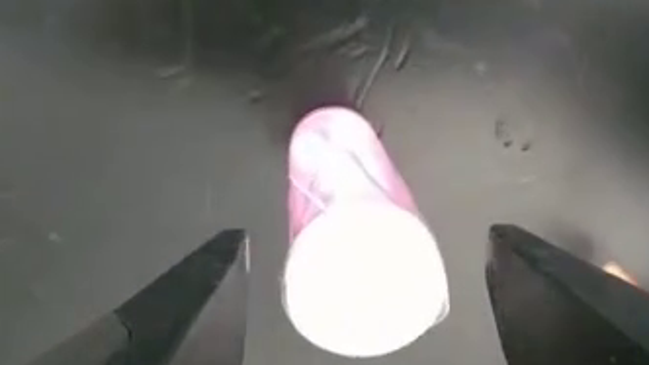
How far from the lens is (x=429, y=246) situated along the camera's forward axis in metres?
0.097

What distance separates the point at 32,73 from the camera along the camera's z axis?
0.152 metres

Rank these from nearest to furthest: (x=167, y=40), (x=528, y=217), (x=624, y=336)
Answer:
1. (x=624, y=336)
2. (x=167, y=40)
3. (x=528, y=217)

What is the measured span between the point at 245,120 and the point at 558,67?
0.257ft

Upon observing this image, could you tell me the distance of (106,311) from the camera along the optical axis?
183 millimetres

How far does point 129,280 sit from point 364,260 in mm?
104

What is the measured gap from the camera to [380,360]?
0.193 m

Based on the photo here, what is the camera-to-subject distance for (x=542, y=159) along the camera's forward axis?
0.166 m

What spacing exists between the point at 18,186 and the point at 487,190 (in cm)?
12.3

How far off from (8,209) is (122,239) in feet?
0.100

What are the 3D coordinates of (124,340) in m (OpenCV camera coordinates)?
(-0.022, 0.017, 0.069)

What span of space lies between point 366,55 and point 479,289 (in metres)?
0.076

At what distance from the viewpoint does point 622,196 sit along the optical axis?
0.171 meters

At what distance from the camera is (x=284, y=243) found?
0.175 metres

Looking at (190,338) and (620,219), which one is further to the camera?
(620,219)

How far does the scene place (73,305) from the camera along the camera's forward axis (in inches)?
7.18

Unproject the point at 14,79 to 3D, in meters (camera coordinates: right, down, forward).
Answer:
(-0.075, -0.025, 0.153)

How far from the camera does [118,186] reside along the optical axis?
16.6 centimetres

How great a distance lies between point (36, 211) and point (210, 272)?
0.334ft

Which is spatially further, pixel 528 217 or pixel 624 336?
pixel 528 217

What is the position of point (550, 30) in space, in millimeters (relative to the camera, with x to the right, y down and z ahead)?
(54, -37, 151)

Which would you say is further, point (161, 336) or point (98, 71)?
point (98, 71)

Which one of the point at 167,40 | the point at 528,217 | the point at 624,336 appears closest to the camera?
the point at 624,336
